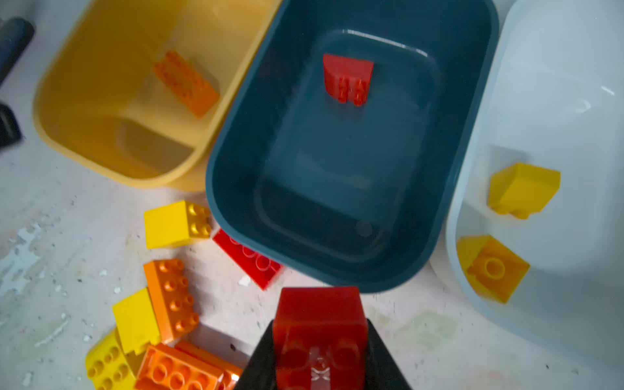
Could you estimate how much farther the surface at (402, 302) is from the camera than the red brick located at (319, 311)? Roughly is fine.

about 12 centimetres

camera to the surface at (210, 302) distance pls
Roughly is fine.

about 21 centimetres

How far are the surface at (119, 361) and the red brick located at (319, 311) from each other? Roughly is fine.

about 22 centimetres

